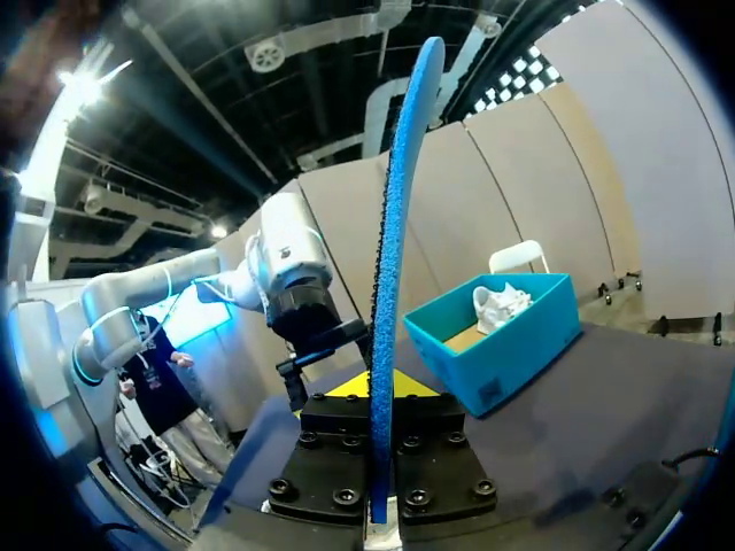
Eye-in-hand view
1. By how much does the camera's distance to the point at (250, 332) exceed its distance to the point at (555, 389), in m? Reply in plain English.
1.54 meters behind.
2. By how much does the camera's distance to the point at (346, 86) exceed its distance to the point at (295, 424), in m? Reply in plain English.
2.76 meters behind.
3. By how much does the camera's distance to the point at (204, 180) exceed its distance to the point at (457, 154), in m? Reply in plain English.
2.06 meters behind.
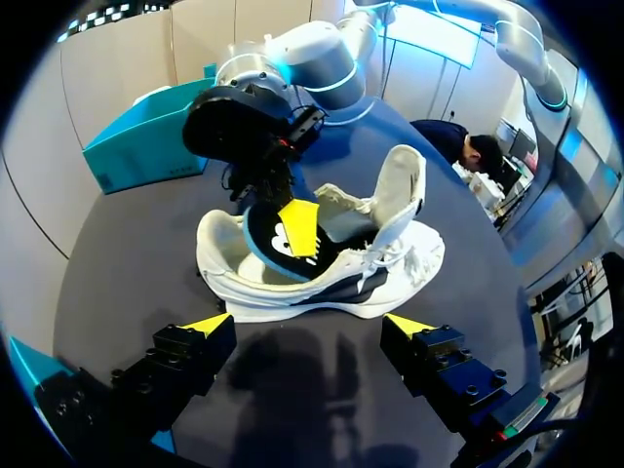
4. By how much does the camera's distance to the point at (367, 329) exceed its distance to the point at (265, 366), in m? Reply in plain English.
0.03 meters behind.
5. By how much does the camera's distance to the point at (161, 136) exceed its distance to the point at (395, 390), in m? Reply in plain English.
0.09 meters behind.
